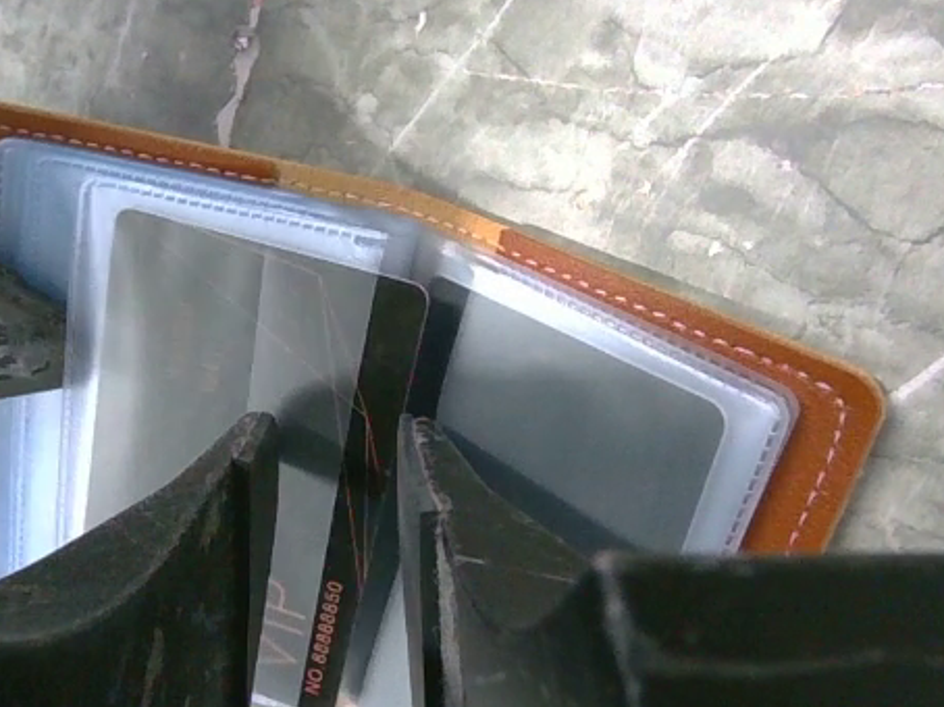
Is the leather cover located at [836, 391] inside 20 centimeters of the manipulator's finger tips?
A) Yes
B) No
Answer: A
